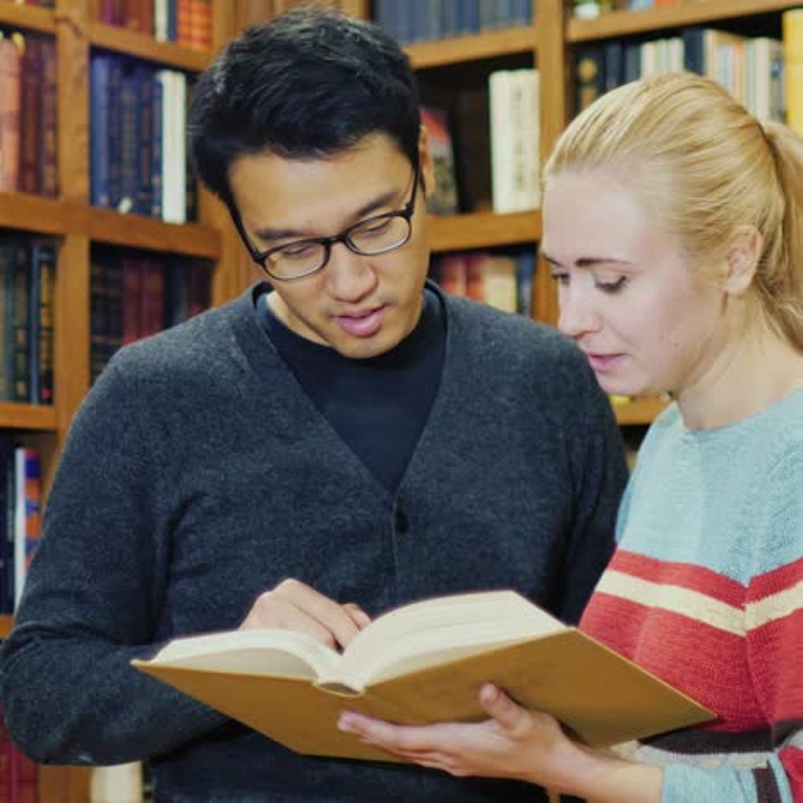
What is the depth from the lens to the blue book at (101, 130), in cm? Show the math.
Edge pixels: (100, 54), (99, 206)
True size parallel to the image plane ≈ 27.5 cm
Apparent size = √((100 − 99)² + (206 − 54)²) = 152 px
Focal length ≈ 1470 px
Depth = focal length × true size ÷ apparent size = 1470 × 27.5 ÷ 152 = 266.0 cm
